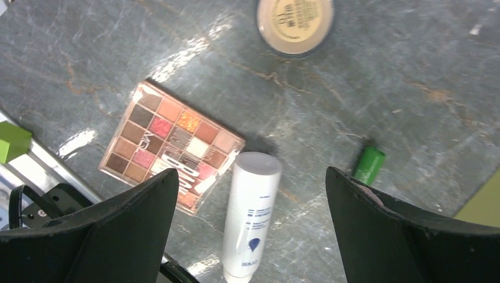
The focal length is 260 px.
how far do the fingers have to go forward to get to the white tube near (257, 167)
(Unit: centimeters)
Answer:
approximately 4.3 cm
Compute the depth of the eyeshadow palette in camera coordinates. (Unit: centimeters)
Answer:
approximately 23.7 cm
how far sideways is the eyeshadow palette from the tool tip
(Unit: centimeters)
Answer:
7.8 cm to the left
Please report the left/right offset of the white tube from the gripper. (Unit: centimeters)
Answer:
0.6 cm to the right
